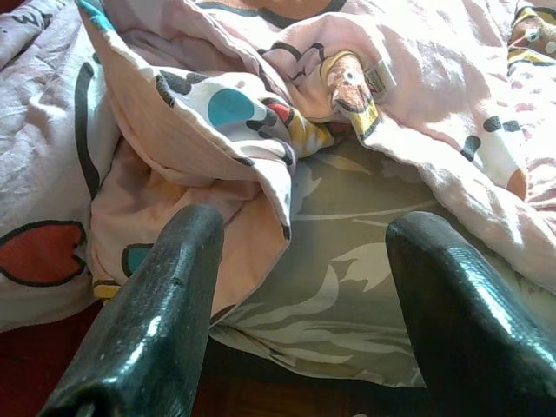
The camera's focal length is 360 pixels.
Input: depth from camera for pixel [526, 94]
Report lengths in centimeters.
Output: 28.0 cm
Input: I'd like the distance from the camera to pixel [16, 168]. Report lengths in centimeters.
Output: 23.8 cm
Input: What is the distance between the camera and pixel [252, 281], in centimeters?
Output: 23.1 cm
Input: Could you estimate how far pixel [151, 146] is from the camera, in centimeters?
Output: 20.7 cm
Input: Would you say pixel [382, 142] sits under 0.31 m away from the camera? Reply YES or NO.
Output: YES
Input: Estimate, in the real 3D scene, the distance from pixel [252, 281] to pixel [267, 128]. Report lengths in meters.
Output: 0.103 m
